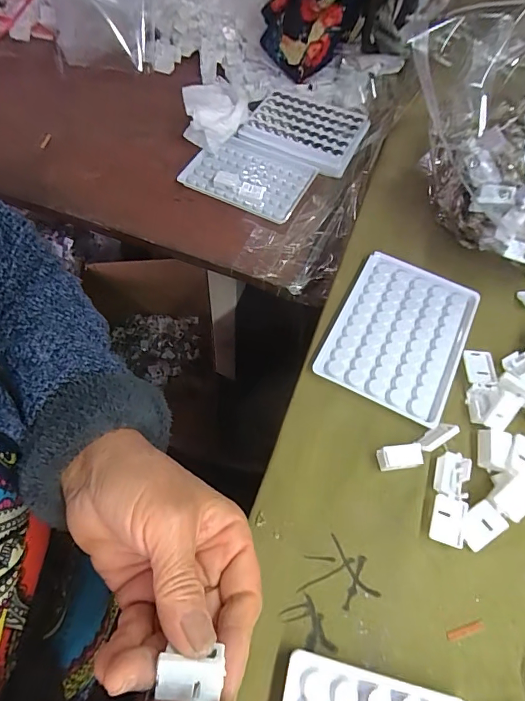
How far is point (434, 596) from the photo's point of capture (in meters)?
0.25

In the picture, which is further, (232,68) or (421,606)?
(232,68)

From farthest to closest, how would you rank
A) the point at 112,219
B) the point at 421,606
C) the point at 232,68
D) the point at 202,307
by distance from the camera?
the point at 202,307 → the point at 232,68 → the point at 112,219 → the point at 421,606

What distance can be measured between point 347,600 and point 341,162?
405mm

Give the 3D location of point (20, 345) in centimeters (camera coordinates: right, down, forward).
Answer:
(-15.5, -0.3, 27.1)

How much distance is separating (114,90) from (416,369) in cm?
50.4

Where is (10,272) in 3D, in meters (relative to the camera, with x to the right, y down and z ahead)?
(-0.178, -0.055, 0.298)

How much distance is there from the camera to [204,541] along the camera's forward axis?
0.22 meters

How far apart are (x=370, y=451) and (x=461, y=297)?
15.3 centimetres

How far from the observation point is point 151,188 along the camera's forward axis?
1.501ft

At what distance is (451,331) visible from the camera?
0.33 meters

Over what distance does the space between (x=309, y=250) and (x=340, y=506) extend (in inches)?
9.78

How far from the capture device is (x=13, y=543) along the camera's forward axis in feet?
0.79

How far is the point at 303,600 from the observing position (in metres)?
0.24

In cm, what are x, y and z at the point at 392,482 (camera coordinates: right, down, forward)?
(8.5, 8.6, 27.5)

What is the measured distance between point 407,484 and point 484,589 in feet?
0.23

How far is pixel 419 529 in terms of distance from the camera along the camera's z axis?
10.23 inches

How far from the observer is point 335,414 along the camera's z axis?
0.29 metres

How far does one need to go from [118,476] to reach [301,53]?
0.50 m

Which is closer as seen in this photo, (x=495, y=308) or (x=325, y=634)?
(x=325, y=634)

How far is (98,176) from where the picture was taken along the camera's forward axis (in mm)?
451

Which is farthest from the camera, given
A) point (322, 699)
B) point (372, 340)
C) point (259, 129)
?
point (259, 129)

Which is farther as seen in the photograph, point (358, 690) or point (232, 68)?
point (232, 68)
